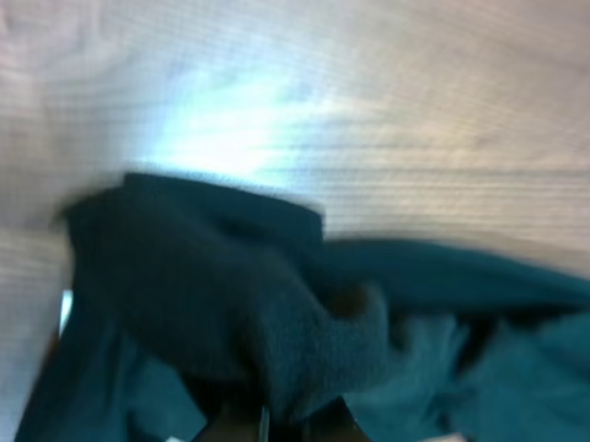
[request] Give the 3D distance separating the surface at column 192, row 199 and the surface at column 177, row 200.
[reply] 10 millimeters
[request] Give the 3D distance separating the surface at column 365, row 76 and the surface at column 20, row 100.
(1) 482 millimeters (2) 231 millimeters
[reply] 2
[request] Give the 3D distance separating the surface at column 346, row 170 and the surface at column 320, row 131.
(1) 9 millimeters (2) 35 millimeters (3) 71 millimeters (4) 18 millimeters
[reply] 2
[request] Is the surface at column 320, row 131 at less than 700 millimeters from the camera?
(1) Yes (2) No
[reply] 1
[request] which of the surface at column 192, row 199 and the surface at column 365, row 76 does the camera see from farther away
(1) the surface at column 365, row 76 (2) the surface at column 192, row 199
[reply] 1
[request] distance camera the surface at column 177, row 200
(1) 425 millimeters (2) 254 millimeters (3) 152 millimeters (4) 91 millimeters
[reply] 2
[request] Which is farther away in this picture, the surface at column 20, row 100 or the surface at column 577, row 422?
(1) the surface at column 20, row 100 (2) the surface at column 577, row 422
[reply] 2
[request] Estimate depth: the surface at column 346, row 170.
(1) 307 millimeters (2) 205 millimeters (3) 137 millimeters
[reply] 1
